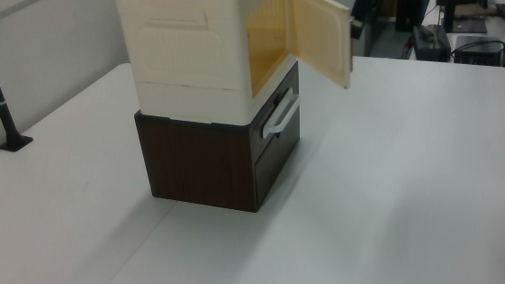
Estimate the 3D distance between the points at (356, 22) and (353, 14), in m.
0.025
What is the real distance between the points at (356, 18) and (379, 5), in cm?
10.4
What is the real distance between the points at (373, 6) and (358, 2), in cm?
3.8
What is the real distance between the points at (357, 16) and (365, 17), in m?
0.013
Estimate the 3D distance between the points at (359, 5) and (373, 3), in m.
0.024
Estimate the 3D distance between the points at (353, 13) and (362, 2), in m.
0.024
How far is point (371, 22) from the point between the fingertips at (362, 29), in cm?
4.3
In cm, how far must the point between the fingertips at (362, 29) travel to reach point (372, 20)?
4.4
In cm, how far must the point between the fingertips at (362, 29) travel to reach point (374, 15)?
4.6
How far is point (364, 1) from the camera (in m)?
0.961
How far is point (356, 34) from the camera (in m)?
1.015
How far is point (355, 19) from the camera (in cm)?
100.1
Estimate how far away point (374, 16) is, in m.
1.084
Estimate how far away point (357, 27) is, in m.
1.007
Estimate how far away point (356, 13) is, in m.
0.978
